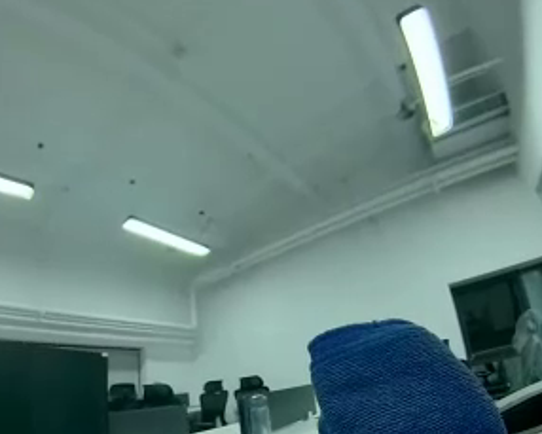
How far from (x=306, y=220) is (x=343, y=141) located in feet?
4.07

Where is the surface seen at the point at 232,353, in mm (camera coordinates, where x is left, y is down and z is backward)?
(556, 1944, -3756)

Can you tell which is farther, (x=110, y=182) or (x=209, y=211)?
(x=209, y=211)

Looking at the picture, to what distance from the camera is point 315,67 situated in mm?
2586

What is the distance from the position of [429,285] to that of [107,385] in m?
3.13

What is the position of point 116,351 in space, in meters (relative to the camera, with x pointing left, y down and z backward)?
(2.336, 1.901, -3.576)

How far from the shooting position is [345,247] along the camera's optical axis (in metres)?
3.57

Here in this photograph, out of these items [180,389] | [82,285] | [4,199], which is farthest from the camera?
[180,389]

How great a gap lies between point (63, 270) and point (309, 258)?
3279mm

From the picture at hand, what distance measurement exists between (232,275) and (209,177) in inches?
64.71

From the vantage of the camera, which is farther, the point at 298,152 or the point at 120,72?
the point at 298,152

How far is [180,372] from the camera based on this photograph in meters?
3.98

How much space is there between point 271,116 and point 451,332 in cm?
284.4

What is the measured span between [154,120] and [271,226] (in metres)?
2.31

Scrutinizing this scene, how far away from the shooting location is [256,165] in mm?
3435

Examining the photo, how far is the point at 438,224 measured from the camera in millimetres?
3080

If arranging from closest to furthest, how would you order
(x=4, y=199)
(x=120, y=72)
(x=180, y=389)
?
(x=120, y=72) → (x=4, y=199) → (x=180, y=389)

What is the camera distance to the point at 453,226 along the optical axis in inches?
117.37

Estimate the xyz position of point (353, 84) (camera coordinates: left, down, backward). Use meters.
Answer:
(-0.773, -1.286, -2.758)

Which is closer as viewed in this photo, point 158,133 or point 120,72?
point 120,72

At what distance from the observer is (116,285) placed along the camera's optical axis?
3679 mm

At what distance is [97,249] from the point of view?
3713 millimetres

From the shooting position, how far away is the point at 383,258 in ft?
10.68
